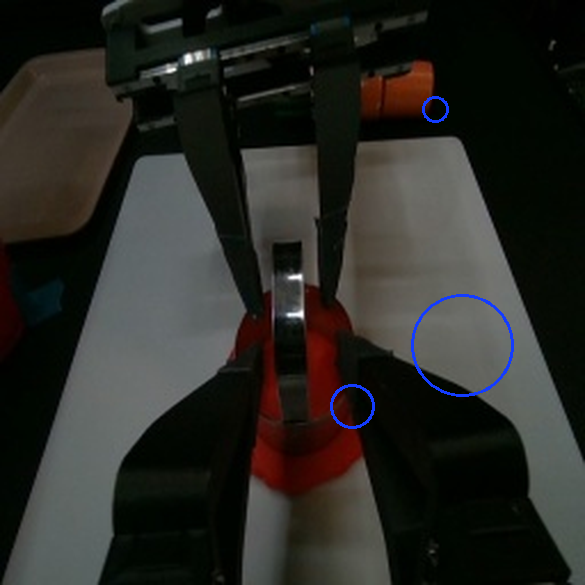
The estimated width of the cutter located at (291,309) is 11 millimetres.
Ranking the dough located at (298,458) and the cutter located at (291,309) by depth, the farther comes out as the dough.
